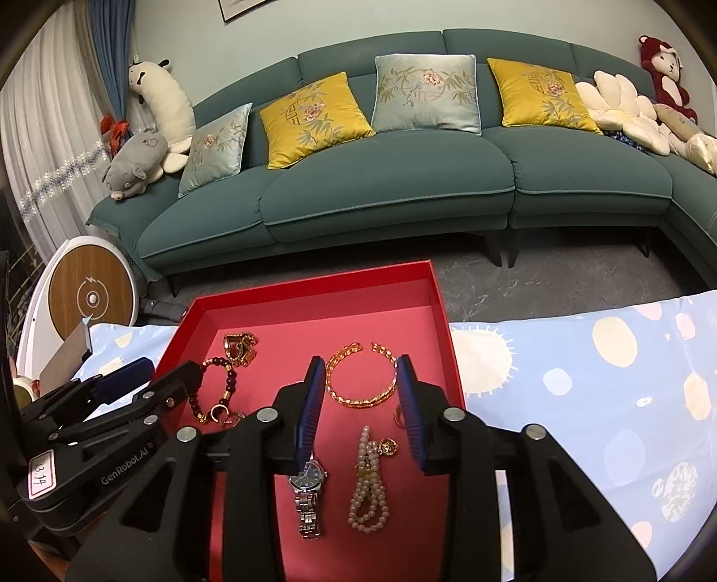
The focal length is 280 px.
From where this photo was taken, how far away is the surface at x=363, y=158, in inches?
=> 28.6 inches
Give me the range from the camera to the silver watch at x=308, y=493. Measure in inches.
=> 5.2 inches
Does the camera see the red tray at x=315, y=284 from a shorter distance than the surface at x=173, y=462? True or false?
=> false
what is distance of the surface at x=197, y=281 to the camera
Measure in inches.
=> 48.3 inches
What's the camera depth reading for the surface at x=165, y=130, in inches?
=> 45.1 inches
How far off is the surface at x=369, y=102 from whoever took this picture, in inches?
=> 36.7 inches
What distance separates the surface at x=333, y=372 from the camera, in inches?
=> 8.4 inches
